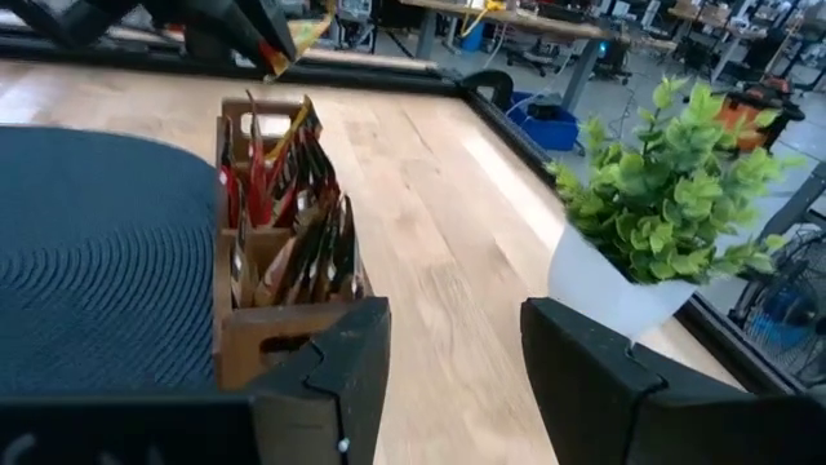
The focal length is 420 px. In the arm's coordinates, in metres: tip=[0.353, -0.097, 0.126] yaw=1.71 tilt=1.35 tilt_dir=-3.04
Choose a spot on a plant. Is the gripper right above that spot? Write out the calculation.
Plant: at (666, 195)
Going straight down, the gripper lands: below the picture
Gap right in the picture: about 0.124 m
Gap up in the picture: about 0.111 m
Picture right, in the arm's axes = (cos(yaw), sin(yaw)) = (cos(1.71), sin(1.71)) = (-0.139, 0.990)
Picture up, in the arm's axes = (-sin(yaw), cos(yaw)) = (-0.990, -0.139)
Move = gap right * picture right + gap up * picture up = 0.124 * (-0.139, 0.990) + 0.111 * (-0.990, -0.139) = (-0.127, 0.107) m
New position = tip + move = (0.353, -0.097) + (-0.127, 0.107) = (0.226, 0.010) m
Length of the move = sqrt((-0.127)^2 + 0.107^2) = 0.166 m
Lined up (within 0.02 m)? 0.166 >= 0.02, so no
